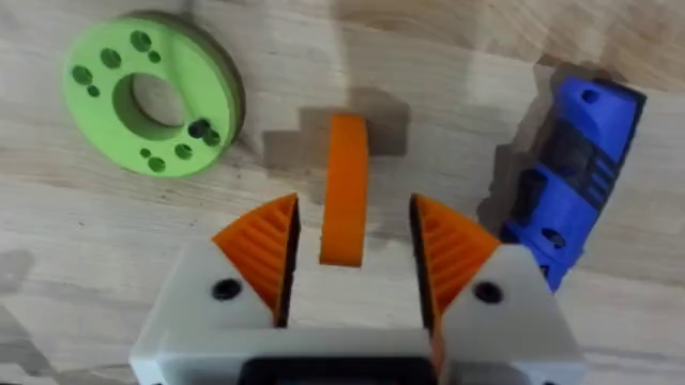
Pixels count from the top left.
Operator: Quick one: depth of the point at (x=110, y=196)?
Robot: 26.1 cm
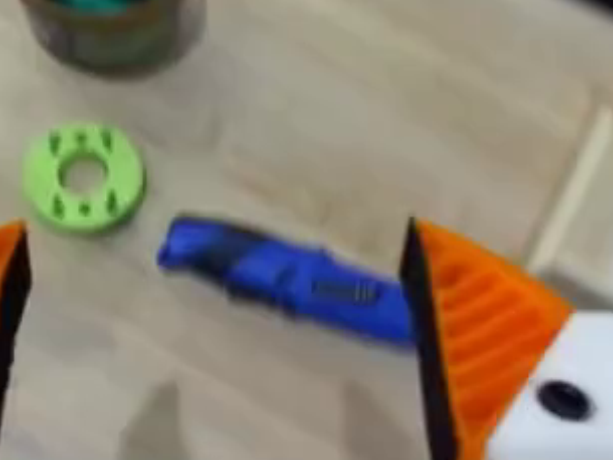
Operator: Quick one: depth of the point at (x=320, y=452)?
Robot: 51.8 cm
